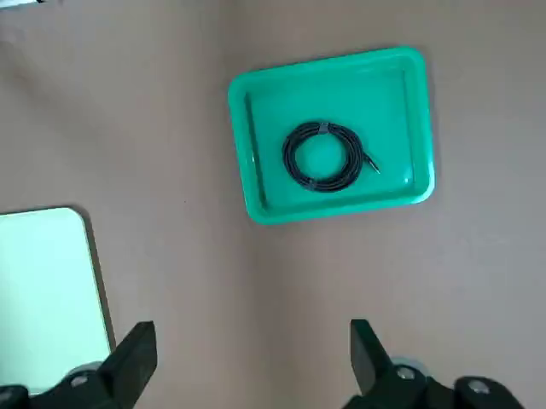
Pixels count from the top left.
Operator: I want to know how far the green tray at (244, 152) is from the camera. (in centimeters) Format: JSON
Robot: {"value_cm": 58.3}
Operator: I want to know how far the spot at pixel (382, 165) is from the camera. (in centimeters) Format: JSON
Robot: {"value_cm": 59.8}
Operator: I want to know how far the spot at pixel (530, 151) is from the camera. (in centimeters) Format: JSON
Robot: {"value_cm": 58.1}
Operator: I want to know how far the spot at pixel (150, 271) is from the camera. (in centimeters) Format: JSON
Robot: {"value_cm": 64.7}
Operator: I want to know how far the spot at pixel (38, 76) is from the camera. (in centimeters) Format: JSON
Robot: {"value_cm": 60.5}
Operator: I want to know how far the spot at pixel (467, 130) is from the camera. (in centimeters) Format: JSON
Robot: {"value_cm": 58.1}
